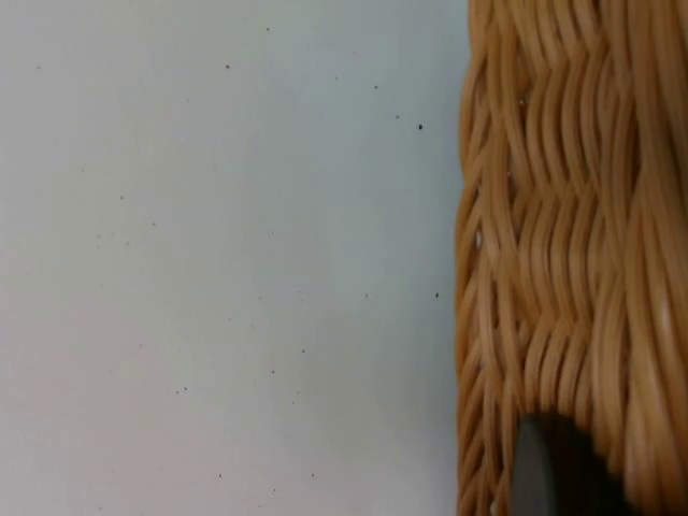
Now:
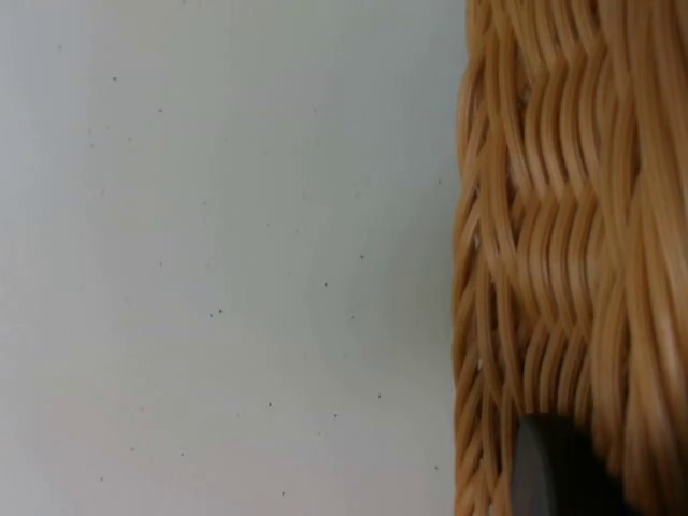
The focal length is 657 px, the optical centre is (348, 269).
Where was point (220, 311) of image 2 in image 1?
[192, 393]
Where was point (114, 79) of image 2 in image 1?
[128, 197]
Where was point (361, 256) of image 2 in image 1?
[312, 354]
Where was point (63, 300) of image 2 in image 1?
[64, 373]
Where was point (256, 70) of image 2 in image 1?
[238, 199]
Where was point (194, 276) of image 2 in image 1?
[174, 361]
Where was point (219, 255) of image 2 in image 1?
[196, 344]
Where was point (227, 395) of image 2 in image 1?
[191, 469]
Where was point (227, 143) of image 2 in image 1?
[211, 253]
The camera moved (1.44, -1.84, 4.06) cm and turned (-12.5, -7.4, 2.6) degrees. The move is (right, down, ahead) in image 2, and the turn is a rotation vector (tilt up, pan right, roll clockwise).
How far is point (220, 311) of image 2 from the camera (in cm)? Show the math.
In image 1: (192, 393)
Lens distortion: small
Without the rotation = (192, 393) rotated by (12.5, 7.4, -2.6) degrees = (284, 252)
Shift in x = 284 - 220 = 64 px
Pixels from centre = 284 - 348 = -64 px
Depth = (focal length * move right - pixels from centre * move ahead) / shift = (657 * 1.44 - (-64) * 4.06) / 64 = (946.08 - (-259.84)) / 64 = 1205.92 / 64 = 18.8 cm
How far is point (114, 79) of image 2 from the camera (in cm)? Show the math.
In image 1: (128, 197)
Lens distortion: small
Without the rotation = (128, 197) rotated by (12.5, 7.4, -2.6) degrees = (205, 60)
Shift in x = 205 - 114 = 91 px
Pixels from centre = 205 - 348 = -143 px
Depth = (focal length * move right - pixels from centre * move ahead) / shift = (657 * 1.44 - (-143) * 4.06) / 91 = (946.08 - (-580.58)) / 91 = 1526.66 / 91 = 16.8 cm
